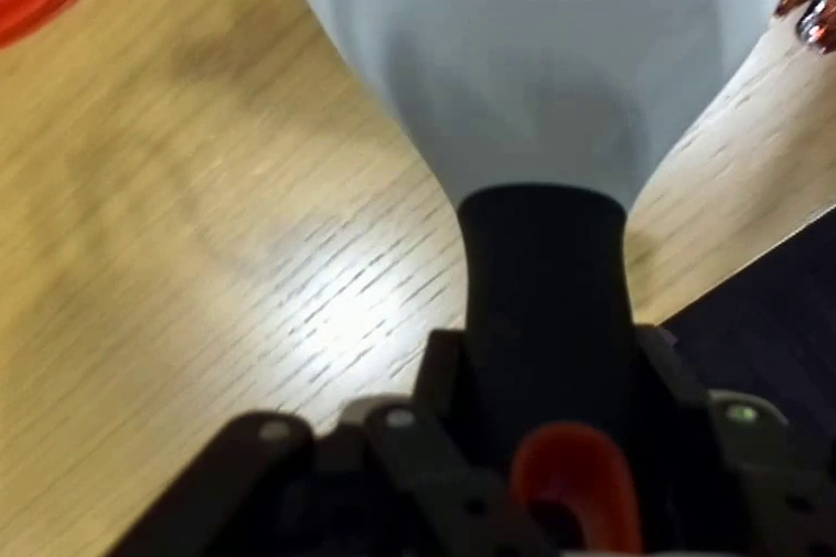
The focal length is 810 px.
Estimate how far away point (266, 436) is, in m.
0.120
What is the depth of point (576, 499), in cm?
13.2
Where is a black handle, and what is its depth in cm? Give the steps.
Position in the image: (550, 333)
Endpoints: (465, 330), (632, 318)
Apparent size = sqrt((632 - 465)^2 + (330 - 318)^2) = 167 px
Real size ≈ 3.2 cm
Depth = focal length * real size / apparent size = 810 * 3.2 / 167 = 15.5 cm
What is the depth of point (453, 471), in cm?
10.7
